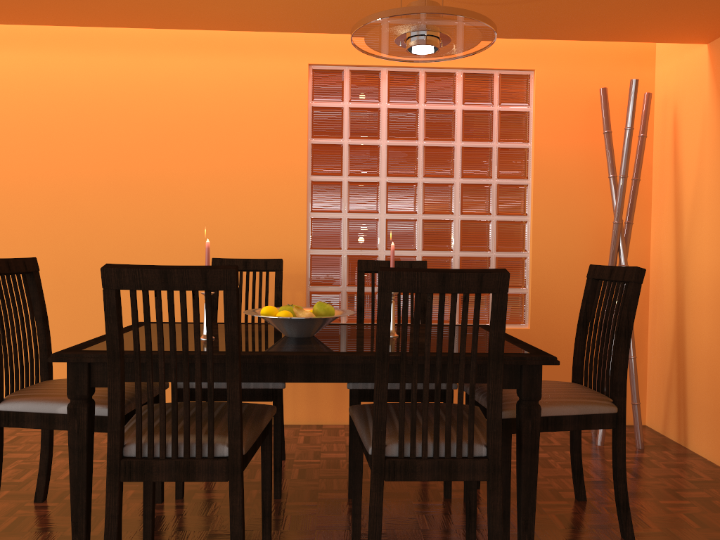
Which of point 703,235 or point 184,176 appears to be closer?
point 703,235

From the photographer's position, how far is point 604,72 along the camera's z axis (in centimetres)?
300

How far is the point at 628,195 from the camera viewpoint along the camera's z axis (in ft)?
9.92

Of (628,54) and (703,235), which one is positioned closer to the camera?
(703,235)

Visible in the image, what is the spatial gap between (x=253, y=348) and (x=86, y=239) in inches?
65.7

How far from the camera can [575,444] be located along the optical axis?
2088mm

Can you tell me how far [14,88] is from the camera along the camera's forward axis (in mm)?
2887

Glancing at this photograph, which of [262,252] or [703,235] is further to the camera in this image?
[262,252]

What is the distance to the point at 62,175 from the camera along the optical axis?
9.54ft

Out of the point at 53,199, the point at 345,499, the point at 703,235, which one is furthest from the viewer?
the point at 53,199

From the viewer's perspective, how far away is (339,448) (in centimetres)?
263

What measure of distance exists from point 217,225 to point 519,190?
1.46 meters

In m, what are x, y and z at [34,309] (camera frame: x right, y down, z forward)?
(-1.04, 0.13, 2.00)

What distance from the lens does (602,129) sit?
3.01 m

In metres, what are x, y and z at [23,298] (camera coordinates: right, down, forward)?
(-1.04, 0.09, 1.93)

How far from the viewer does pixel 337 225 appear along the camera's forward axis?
2.99 metres

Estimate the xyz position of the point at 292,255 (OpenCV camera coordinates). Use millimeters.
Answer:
(-319, -69, 2964)

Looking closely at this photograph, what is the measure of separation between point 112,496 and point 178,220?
1770mm

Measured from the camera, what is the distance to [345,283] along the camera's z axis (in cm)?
299

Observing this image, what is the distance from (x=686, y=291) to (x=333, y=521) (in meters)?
1.84

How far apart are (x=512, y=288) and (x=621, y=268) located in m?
1.12

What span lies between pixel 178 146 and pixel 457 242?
1.40 metres

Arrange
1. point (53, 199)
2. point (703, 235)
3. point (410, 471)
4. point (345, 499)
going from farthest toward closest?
point (53, 199) → point (703, 235) → point (345, 499) → point (410, 471)
